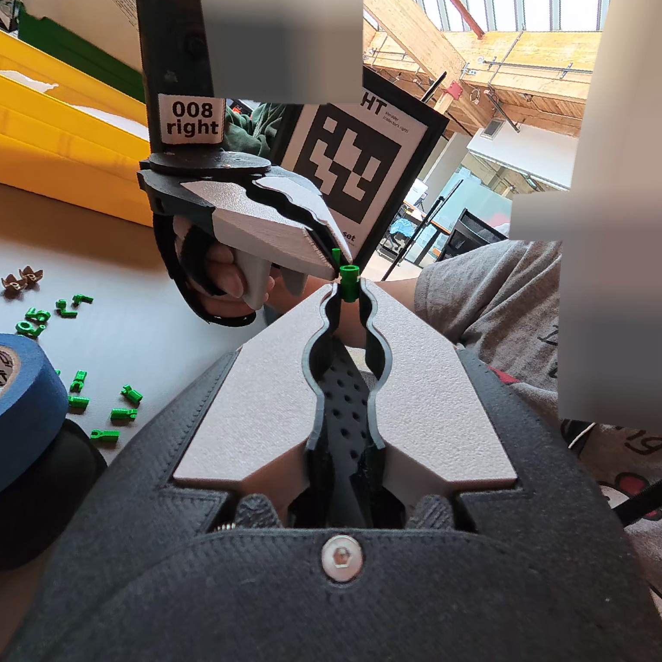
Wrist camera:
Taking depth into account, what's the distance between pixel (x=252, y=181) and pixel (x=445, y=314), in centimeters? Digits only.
28.7
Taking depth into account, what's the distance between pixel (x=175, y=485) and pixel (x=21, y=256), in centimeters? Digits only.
33.7
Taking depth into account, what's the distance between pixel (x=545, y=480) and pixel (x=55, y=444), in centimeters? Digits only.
18.5
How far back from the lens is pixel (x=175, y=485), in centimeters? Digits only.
6.8
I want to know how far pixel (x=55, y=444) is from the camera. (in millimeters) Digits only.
160
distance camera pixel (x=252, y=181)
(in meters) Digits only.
0.194
